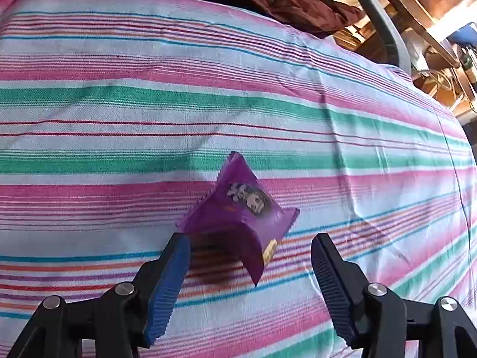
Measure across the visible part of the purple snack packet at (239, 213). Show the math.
Real size ≈ 4.6 cm
Endpoints: (209, 192), (279, 242)
Apparent size = √((279 - 209)² + (242 - 192)²) = 86 px
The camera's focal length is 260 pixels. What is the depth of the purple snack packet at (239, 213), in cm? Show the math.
Distance = focal length · real size / apparent size = 260 · 4.6 / 86 = 13.9 cm
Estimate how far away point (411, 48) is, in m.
0.767
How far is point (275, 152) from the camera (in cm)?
18.8
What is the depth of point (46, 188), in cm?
10.9
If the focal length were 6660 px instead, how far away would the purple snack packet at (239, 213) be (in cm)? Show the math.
Distance = focal length · real size / apparent size = 6660 · 4.6 / 86 = 356.2 cm
